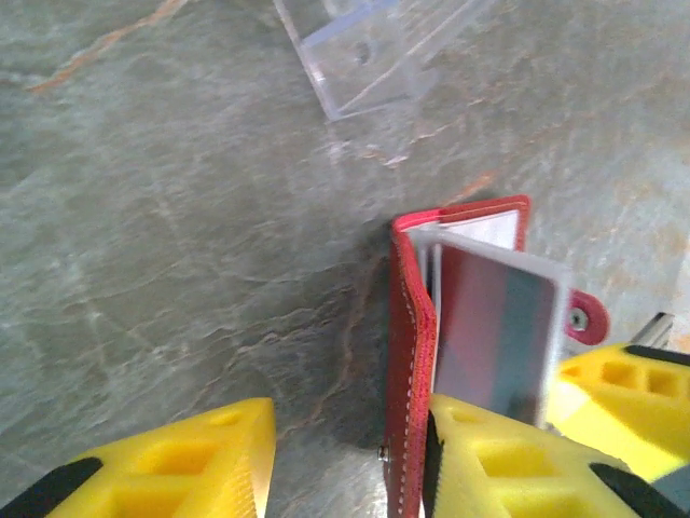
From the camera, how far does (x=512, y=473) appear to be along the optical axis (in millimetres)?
71

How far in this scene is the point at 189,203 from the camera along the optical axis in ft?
0.318

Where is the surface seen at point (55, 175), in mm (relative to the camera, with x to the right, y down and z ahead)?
(-53, -16, 79)

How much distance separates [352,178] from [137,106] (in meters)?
0.063

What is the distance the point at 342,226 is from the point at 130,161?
63 mm

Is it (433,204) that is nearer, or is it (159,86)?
(159,86)

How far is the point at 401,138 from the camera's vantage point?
0.139 m

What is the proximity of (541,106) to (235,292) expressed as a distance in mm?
170

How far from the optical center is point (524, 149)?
197mm

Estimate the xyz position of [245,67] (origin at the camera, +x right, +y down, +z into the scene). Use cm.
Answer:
(-2.2, -4.5, 9.8)

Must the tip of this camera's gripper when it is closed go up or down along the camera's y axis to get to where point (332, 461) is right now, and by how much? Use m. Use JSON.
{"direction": "down", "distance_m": 0.040}

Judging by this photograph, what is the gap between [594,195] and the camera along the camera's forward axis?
274 millimetres

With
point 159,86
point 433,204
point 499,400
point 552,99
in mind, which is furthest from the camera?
point 552,99

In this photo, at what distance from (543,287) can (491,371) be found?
34 mm

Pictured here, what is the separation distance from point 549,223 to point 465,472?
0.207 metres

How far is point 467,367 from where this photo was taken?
14.1 centimetres

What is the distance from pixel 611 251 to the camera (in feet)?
1.088

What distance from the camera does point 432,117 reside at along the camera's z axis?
0.481 feet

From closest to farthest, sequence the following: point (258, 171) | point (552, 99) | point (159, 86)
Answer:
point (159, 86) < point (258, 171) < point (552, 99)

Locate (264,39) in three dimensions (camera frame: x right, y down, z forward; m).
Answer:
(-0.018, -0.052, 0.099)

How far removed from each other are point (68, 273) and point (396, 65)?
105 mm

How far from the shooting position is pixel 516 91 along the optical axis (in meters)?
0.180

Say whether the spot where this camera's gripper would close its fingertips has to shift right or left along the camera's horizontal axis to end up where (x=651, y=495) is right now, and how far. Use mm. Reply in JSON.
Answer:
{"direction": "right", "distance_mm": 40}

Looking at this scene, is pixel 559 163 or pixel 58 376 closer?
pixel 58 376

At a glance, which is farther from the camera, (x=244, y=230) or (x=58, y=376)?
(x=244, y=230)

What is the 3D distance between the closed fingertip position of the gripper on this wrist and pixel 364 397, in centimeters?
6.9

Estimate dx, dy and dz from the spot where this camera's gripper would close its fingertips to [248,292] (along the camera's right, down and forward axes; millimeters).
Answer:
(-26, -26, 20)
